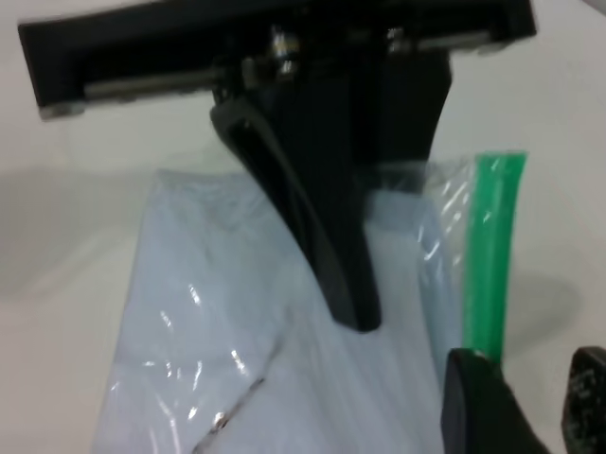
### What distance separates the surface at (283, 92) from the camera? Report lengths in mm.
132

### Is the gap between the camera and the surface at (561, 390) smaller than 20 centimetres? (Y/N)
N.

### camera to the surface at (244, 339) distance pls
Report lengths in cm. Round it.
33

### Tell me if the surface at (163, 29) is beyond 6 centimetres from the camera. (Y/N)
Y.

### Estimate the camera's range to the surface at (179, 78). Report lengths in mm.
143

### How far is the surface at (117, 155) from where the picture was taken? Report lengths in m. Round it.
0.44

